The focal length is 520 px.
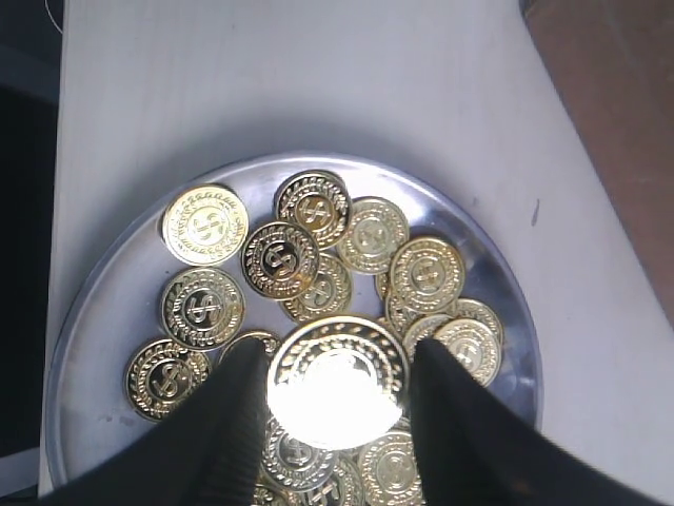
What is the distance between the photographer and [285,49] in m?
0.231

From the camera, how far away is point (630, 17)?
0.669 feet

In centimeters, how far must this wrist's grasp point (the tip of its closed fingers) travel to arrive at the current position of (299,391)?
1.1

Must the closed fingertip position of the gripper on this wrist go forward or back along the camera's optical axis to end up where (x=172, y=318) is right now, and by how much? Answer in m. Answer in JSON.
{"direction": "forward", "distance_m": 0.090}

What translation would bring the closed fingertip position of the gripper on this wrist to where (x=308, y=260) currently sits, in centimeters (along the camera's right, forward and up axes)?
(-1.3, 10.3, 2.1)

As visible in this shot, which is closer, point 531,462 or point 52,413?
point 531,462

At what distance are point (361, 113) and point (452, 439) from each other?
176 mm

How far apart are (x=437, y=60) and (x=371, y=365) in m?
0.174

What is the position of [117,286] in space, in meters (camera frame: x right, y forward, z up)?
(-0.084, 0.203, -0.021)

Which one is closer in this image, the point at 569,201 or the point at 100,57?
the point at 100,57

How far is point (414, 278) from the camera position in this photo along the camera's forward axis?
23.0cm

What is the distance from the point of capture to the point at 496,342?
0.234 metres

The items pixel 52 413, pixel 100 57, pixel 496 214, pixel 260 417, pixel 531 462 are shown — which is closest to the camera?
pixel 531 462

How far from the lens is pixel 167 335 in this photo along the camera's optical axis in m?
0.211

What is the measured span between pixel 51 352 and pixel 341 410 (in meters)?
0.135

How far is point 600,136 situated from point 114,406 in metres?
0.243

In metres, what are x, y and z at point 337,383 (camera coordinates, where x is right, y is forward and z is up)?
(0.001, 0.121, -0.035)

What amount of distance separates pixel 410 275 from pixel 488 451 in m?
0.156

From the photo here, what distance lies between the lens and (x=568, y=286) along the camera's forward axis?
0.836 ft

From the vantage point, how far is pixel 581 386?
0.253m

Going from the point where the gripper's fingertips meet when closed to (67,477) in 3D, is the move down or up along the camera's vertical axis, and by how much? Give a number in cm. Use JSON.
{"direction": "down", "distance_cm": 5.6}

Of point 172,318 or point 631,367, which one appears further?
point 631,367

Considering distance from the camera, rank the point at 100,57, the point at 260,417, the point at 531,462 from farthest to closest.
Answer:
the point at 100,57
the point at 260,417
the point at 531,462

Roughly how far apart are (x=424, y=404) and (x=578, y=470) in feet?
0.122

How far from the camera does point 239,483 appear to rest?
0.092 m

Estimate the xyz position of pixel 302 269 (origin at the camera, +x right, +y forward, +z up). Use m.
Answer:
(-0.014, 0.223, -0.016)

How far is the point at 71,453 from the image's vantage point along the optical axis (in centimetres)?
19.5
